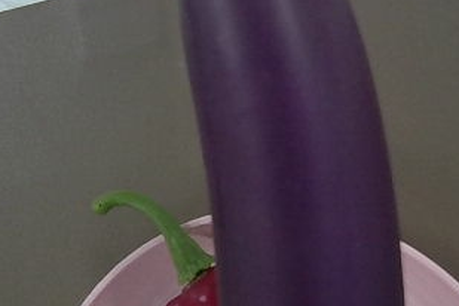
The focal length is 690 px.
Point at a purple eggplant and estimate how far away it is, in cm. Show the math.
Position in the image: (280, 70)
Endpoints: (210, 189), (389, 171)
Apparent size = √((389 − 210)² + (189 − 171)²) = 180 px
Actual size ≈ 3.4 cm
Distance from the camera = focal length × actual size ÷ apparent size = 690 × 3.4 ÷ 180 = 13.0 cm
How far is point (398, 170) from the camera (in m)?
0.287
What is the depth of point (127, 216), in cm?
31.6
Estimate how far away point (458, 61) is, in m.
0.285
